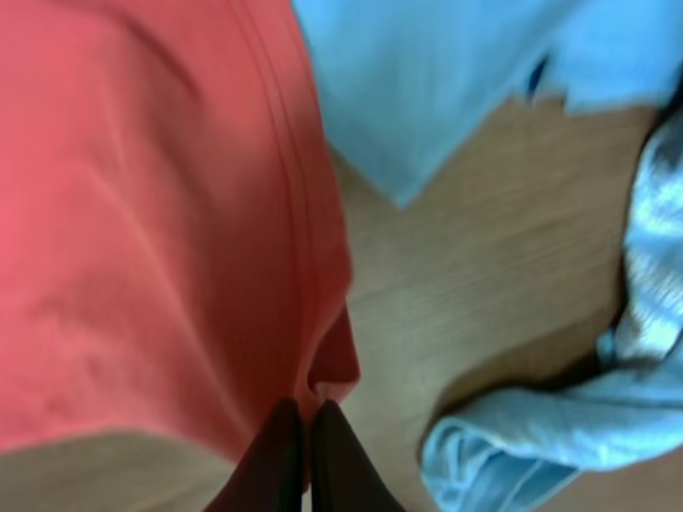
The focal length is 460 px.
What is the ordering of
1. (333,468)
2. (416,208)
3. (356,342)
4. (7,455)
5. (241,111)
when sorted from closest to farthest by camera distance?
(333,468), (241,111), (416,208), (356,342), (7,455)

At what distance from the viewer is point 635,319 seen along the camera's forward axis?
0.828ft

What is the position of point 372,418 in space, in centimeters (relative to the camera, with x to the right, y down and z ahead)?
(1.9, 10.4, 29.8)

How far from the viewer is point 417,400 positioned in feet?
0.97

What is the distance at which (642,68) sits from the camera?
21.2 centimetres

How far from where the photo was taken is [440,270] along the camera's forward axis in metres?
0.26

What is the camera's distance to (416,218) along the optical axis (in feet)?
0.81

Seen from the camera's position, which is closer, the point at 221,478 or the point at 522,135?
the point at 522,135

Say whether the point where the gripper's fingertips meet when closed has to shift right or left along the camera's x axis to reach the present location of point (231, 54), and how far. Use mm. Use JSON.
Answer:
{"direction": "left", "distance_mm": 40}

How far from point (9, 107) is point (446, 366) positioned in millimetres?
265

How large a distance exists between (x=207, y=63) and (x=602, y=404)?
262 millimetres

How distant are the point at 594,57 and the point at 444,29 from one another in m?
0.07

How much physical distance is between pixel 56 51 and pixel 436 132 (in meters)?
0.17

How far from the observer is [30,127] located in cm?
19.4

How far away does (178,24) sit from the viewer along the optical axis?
191 millimetres

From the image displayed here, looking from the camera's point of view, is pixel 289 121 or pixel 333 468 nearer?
pixel 333 468

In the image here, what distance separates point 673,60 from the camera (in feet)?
0.69

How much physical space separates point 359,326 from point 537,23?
172mm

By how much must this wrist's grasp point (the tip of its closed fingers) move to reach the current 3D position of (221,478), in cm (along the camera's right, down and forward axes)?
(-7.5, 11.9, 21.8)

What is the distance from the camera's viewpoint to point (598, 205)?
25.1cm

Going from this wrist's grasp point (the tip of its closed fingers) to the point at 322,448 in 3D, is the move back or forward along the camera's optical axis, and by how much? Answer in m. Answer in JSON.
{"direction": "back", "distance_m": 0.024}

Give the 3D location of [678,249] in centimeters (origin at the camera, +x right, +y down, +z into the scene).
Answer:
(16.6, -0.3, 24.0)

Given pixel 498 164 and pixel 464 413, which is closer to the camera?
pixel 498 164

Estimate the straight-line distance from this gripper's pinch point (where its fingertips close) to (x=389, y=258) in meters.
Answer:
0.17

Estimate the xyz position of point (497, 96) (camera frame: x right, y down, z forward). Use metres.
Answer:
(0.072, -0.074, 0.218)

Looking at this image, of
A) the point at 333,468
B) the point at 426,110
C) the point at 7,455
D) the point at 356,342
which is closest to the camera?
the point at 333,468

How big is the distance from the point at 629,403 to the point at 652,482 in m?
0.13
